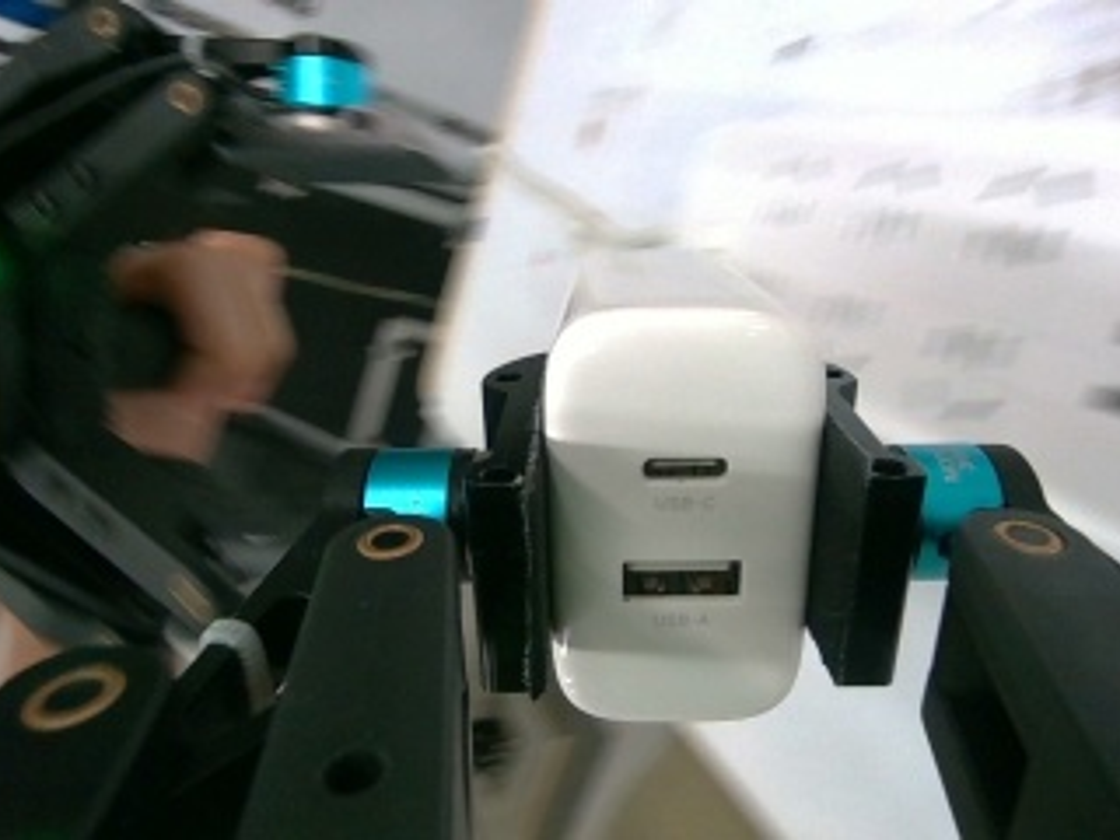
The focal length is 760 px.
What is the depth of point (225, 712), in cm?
6.4
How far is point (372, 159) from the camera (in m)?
0.143
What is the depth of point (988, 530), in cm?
7.4
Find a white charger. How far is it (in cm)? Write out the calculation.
Location: (684, 509)
Endpoints: (551, 486), (813, 486)
Size in the image = 813 − 551 = 262 px
Actual size ≈ 3.2 cm
Distance from the camera = focal length × actual size ÷ size in the image = 760 × 3.2 ÷ 262 = 9.3 cm
